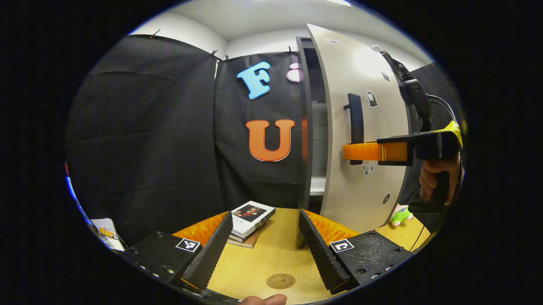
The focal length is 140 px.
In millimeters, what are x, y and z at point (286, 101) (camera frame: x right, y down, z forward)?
(108, -377, 802)

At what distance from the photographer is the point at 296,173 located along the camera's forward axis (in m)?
0.800

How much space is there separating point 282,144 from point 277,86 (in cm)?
44.8

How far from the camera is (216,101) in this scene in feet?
2.858

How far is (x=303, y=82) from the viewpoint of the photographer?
35.7cm

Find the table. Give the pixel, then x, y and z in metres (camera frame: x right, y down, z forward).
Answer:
(272, 250), at (0.011, 0.470, 0.444)

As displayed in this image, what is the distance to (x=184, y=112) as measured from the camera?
0.665 metres

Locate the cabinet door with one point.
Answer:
(361, 127)

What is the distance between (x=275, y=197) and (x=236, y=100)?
0.795 metres

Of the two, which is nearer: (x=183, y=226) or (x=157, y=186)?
(x=157, y=186)

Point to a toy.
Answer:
(400, 214)

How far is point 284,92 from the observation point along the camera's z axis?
2.631 ft

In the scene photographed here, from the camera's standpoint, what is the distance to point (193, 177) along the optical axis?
745mm

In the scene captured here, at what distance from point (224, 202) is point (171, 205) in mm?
421

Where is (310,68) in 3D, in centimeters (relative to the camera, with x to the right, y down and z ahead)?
(21.5, -51.0, 55.8)

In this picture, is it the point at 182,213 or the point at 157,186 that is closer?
the point at 157,186

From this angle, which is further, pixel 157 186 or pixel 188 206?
pixel 188 206

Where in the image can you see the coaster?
(281, 281)

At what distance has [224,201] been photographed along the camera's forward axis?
929 millimetres

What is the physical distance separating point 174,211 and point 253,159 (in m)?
0.650

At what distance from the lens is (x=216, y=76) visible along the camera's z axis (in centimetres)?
85.8
